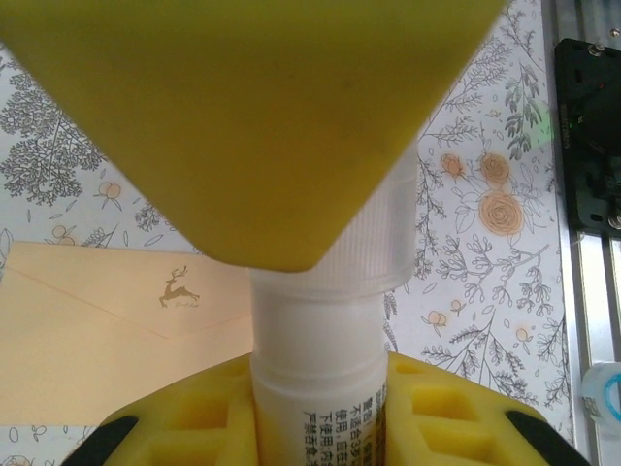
- Seen from the camera, which is farther off, the point at (500, 323) or the white glue stick @ (315, 389)?
[1] the white glue stick @ (315, 389)
[2] the point at (500, 323)
- 2
- What's the z-distance of the point at (243, 128) from the camera?
[1] 2.9 centimetres
[2] 6.4 centimetres
- 1
- Estimate depth: the point at (366, 339).
[1] 6.2 centimetres
[2] 3.9 centimetres
- 1
- Is the point at (54, 195) out past 10 centimetres from the camera?
[1] No
[2] Yes
- 2
- Give the depth of the point at (199, 274) relative to the camera.
[1] 36.5 centimetres
[2] 25.8 centimetres
- 2
